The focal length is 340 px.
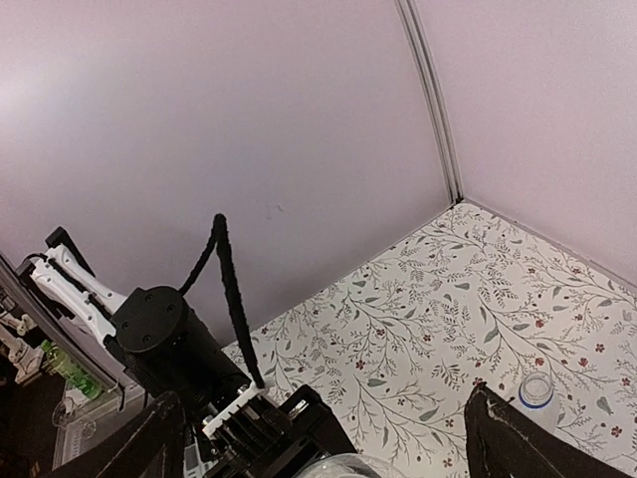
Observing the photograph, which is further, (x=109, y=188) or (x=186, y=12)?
(x=109, y=188)

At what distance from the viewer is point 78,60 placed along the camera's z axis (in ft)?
1.433

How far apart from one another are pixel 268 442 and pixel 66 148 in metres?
0.623

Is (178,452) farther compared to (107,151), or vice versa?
(107,151)

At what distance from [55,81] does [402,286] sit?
78.6 cm

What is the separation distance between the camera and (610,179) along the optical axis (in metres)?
0.414

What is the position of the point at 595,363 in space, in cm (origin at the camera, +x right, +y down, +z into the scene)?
(42.1, 19.3, 37.4)

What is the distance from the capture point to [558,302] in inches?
19.27

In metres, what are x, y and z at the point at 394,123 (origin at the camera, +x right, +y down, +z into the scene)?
(0.171, -0.259, 0.738)

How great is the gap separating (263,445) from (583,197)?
2.102ft

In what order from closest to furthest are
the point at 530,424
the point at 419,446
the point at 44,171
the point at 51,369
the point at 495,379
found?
the point at 530,424
the point at 419,446
the point at 495,379
the point at 44,171
the point at 51,369

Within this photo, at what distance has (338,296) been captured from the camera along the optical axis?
73.0 cm

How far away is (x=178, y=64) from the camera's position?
51.9 centimetres

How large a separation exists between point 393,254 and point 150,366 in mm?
646

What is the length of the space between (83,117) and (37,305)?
0.410 m

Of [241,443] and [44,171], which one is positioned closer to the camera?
[241,443]

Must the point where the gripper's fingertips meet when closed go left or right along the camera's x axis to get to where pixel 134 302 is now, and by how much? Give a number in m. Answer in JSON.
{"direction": "left", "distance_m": 0.135}

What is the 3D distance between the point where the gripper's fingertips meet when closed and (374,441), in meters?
0.440

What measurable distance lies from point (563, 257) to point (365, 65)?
0.568 metres

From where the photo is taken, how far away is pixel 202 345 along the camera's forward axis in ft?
0.721

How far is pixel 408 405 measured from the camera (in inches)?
18.53

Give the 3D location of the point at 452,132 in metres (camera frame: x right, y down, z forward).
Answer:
(0.324, -0.255, 0.763)

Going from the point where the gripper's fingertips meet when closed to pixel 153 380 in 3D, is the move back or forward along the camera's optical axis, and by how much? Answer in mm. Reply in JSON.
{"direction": "forward", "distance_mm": 105}

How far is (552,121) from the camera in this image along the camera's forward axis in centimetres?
47.7

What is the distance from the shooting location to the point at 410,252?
2.480 feet

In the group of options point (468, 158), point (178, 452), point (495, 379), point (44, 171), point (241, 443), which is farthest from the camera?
point (468, 158)

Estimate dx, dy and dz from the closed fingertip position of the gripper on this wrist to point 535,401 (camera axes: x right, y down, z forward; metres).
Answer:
(0.170, 0.078, 0.116)
